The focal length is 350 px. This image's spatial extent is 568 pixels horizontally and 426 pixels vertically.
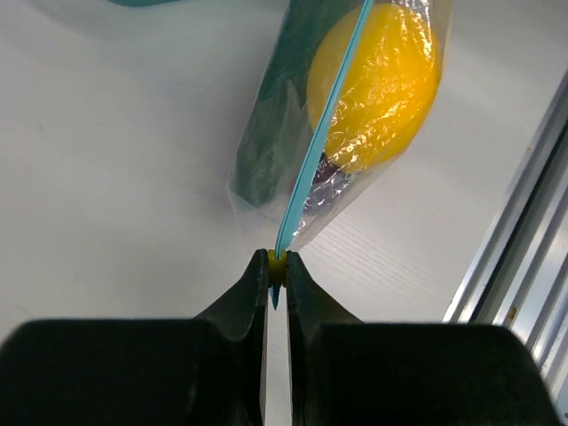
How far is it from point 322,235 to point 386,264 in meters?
0.065

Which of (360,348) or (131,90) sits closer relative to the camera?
(360,348)

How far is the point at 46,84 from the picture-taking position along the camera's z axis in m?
0.292

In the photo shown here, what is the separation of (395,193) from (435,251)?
0.215ft

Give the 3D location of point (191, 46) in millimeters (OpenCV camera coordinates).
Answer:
(-85, -153, 310)

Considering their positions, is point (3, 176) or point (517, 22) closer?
point (3, 176)

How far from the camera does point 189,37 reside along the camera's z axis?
1.019 ft

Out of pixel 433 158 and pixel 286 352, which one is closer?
pixel 286 352

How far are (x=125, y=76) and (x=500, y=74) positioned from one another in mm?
360

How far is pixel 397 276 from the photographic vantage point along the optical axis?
0.314 meters

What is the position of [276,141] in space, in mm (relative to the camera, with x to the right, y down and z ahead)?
(-5, -39, 182)

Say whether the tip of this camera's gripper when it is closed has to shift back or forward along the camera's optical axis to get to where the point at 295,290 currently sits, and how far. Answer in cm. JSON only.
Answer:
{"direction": "back", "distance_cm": 4.9}

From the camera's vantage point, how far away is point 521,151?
0.341 metres

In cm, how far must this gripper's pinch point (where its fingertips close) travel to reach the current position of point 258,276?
3.5

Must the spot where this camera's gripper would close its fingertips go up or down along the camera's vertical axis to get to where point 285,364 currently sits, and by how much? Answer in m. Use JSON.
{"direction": "down", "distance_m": 0.108}

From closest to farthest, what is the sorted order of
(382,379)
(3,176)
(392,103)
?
(382,379)
(392,103)
(3,176)

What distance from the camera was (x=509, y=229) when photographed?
33.5 centimetres

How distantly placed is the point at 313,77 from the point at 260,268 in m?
0.099

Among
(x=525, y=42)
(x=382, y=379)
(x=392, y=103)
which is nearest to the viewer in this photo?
(x=382, y=379)

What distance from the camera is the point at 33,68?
292mm

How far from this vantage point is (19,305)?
0.274 meters

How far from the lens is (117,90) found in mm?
299

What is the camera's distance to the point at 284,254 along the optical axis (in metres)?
0.142

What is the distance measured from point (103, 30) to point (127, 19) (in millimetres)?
23

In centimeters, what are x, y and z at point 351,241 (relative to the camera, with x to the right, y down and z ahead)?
(6.0, 2.3, 31.1)

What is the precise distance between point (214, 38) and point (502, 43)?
0.289m

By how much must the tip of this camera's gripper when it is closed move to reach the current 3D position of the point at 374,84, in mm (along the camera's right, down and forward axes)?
(45, -83, 18)
